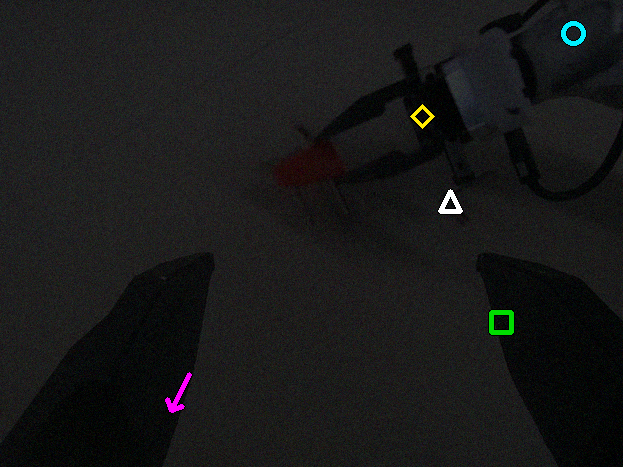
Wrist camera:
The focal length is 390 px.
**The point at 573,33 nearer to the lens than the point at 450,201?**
Yep

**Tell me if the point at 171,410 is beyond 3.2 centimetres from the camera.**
Yep

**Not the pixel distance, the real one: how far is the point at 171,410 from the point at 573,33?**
26.1 centimetres

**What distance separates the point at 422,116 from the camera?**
23.4 centimetres

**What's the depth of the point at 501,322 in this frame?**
9.3 centimetres

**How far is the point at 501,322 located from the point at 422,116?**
17.1 centimetres

